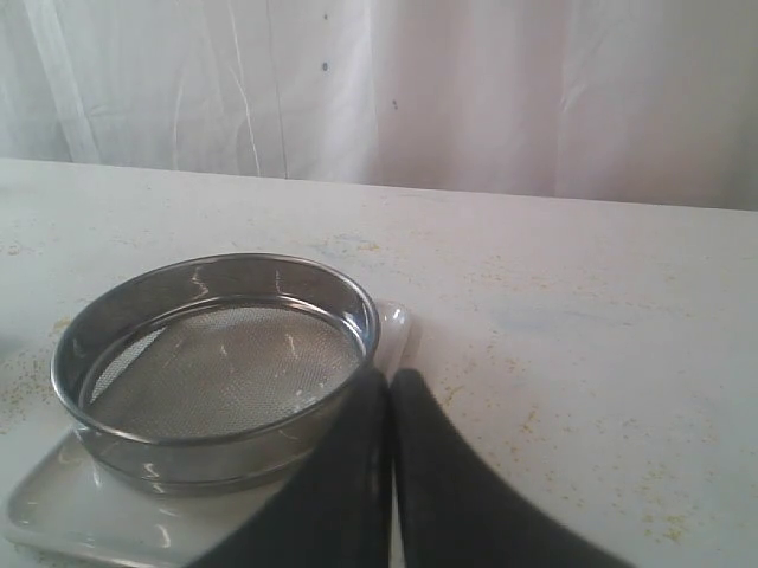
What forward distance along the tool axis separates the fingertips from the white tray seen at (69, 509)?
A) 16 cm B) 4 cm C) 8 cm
A)
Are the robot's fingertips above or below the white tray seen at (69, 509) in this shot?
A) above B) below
A)
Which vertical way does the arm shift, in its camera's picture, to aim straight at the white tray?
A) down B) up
A)
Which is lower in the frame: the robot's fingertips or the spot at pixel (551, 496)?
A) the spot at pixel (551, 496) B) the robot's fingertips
A)
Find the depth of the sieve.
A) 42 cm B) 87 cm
A)
